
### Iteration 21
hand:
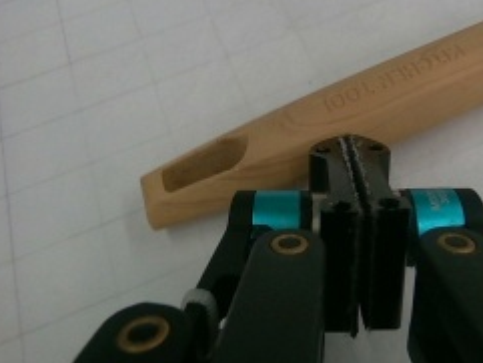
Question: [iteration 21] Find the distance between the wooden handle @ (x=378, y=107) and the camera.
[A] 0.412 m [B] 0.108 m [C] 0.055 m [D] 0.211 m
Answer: B

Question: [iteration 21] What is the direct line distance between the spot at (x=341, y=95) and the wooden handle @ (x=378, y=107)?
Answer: 0.010 m.


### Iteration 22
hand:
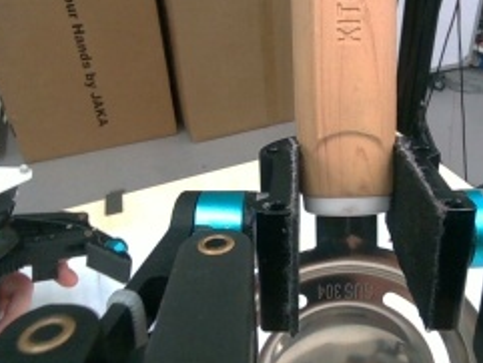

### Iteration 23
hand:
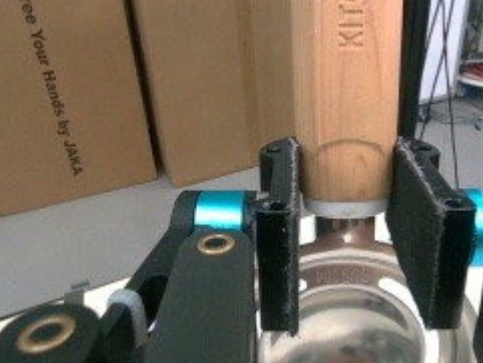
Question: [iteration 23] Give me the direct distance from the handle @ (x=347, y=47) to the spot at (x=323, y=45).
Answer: 0.006 m.

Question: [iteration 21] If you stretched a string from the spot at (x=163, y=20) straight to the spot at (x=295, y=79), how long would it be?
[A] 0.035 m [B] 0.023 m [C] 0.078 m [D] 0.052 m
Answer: D

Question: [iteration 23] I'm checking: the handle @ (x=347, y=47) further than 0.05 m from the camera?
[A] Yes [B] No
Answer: A

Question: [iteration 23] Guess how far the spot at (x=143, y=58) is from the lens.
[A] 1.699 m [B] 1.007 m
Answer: A

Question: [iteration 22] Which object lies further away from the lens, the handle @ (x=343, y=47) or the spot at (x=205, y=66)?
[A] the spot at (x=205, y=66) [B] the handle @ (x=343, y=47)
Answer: A

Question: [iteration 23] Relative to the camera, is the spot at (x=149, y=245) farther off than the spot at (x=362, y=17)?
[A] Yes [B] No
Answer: A

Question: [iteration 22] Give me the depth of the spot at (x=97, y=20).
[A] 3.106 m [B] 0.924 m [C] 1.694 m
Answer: C

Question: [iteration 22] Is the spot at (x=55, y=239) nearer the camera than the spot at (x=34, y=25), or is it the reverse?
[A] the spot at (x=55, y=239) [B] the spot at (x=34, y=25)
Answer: A

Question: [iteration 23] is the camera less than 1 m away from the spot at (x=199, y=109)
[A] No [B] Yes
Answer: A

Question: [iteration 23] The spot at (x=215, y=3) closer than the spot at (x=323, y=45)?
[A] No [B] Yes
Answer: A

